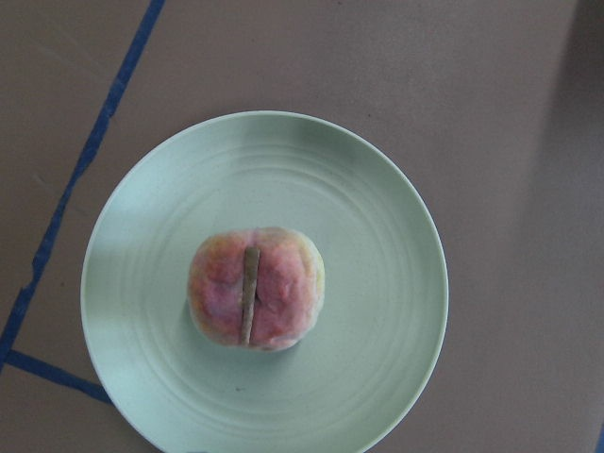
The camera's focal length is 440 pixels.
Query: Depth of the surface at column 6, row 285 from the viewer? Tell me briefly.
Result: 29.7 cm from the camera.
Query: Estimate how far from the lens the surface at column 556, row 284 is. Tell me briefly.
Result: Approximately 30.0 cm.
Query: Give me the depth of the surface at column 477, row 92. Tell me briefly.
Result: It's roughly 31.4 cm from the lens.
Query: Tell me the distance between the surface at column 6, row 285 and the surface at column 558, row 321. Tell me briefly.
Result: Looks like 37.8 cm.
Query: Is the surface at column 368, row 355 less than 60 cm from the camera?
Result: yes
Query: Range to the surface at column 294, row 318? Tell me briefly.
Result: Looks like 23.1 cm.
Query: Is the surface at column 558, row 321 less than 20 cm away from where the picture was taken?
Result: no
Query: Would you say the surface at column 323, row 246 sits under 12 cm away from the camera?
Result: no
